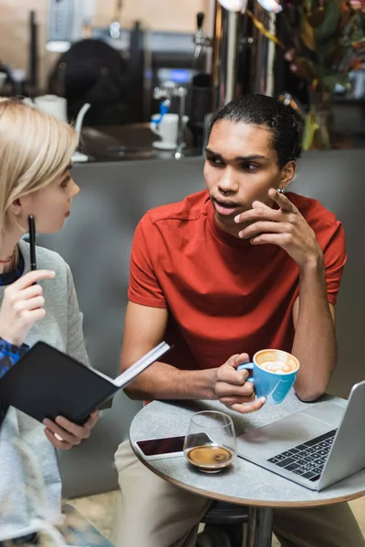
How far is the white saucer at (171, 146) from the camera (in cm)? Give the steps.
Edges: (152, 144), (185, 146)
Real size across the view ≈ 12.1 cm
Apparent size = √((185 - 152)² + (146 - 144)²) = 33 px
Focal length ≈ 770 px
Distance from the camera = focal length × real size / apparent size = 770 × 12.1 / 33 = 282.3 cm
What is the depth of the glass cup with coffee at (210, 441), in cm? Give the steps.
Edges: (209, 410), (209, 472)
Real size across the view ≈ 10.6 cm
Apparent size = 472 - 410 = 62 px
Distance from the camera = focal length × real size / apparent size = 770 × 10.6 / 62 = 131.6 cm
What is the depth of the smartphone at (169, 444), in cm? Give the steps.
Edges: (138, 450), (212, 441)
Real size across the view ≈ 13.2 cm
Apparent size = √((212 - 138)² + (450 - 441)²) = 75 px
Distance from the camera = focal length × real size / apparent size = 770 × 13.2 / 75 = 135.5 cm
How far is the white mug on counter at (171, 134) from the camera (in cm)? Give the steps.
Edges: (149, 125), (186, 125)
Real size across the view ≈ 13.3 cm
Apparent size = 186 - 149 = 37 px
Distance from the camera = focal length × real size / apparent size = 770 × 13.3 / 37 = 276.8 cm
